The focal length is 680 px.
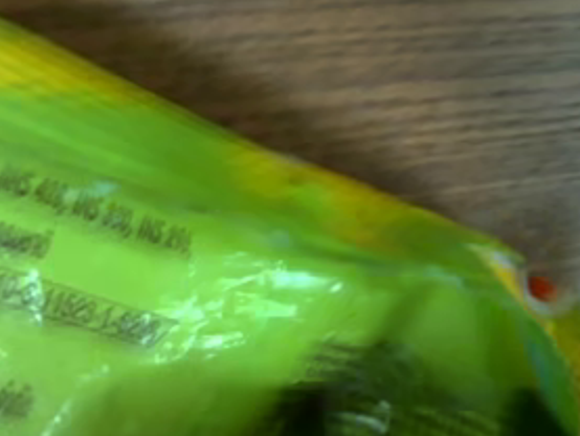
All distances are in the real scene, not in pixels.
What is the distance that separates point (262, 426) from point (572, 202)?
5.9 cm

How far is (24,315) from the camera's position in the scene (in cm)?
8.8

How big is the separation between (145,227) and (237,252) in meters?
0.011

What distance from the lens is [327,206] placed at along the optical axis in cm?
9.2

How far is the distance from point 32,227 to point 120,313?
0.047 ft

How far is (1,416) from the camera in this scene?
0.091 metres

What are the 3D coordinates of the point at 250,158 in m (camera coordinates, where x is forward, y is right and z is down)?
(0.092, -0.005, -0.008)

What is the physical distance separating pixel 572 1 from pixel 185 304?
0.070 meters

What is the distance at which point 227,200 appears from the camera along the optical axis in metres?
0.088

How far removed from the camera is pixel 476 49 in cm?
9.6

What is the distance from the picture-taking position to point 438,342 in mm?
91

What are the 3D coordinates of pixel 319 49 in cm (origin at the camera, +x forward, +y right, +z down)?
(9.4, 0.4, -2.3)

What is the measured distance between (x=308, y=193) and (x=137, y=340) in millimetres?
28

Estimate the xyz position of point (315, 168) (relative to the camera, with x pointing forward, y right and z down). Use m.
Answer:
(0.097, 0.004, -0.007)

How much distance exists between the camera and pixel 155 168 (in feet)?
0.285

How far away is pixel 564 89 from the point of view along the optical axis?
0.099 m

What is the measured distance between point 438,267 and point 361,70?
0.098 ft

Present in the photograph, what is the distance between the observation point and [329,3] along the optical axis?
9.2 cm
